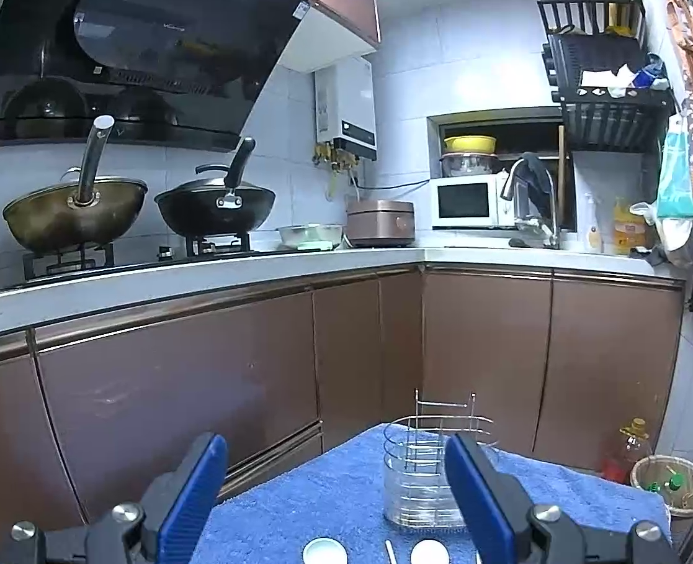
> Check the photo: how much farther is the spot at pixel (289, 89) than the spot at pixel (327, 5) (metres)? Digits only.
0.475
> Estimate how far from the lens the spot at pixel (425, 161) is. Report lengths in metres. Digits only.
1.819
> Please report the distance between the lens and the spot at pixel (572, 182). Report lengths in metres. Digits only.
1.426
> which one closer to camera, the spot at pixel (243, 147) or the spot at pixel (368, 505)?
spot at pixel (368, 505)
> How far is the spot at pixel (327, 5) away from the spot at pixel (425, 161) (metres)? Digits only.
0.951
